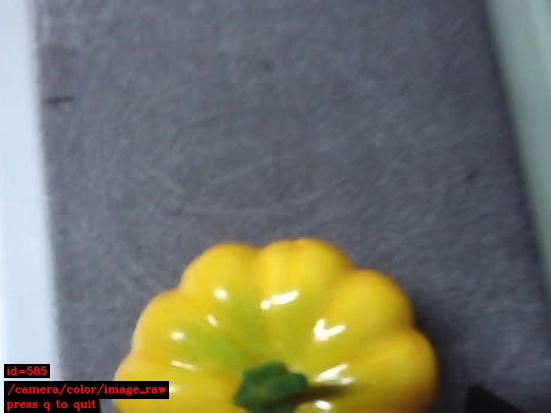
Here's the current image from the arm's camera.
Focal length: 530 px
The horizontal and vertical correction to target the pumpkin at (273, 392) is 3 mm left and 11 mm up.
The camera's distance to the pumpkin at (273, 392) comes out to 108 mm.
